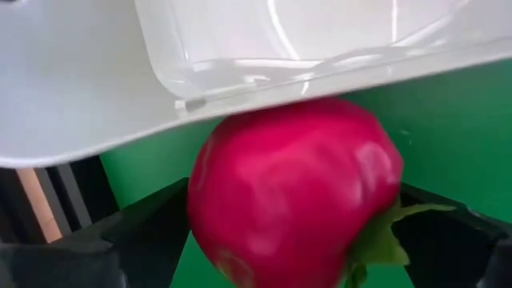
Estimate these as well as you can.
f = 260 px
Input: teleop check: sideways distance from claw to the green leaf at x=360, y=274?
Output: Right by 0.9 inches
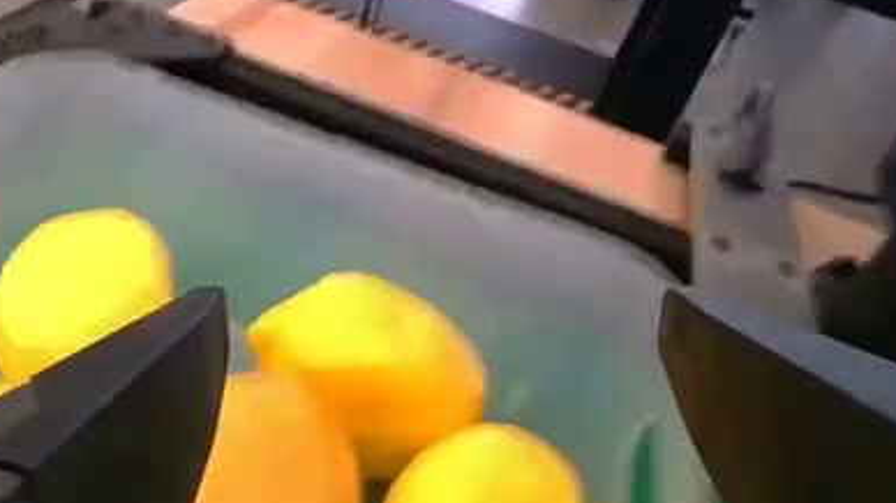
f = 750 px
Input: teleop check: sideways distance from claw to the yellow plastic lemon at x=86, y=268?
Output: Left by 3.4 inches
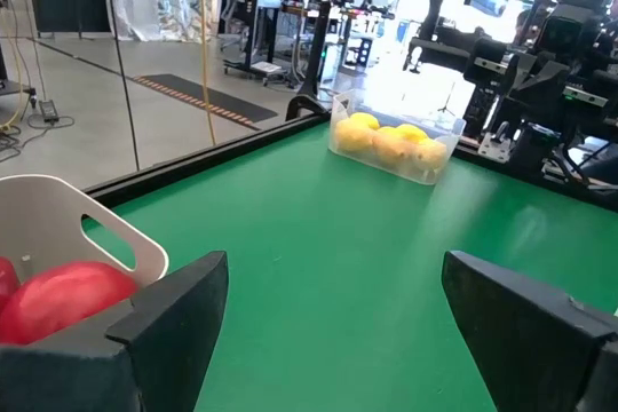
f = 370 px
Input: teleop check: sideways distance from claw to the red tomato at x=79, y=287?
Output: Left by 4.8 inches
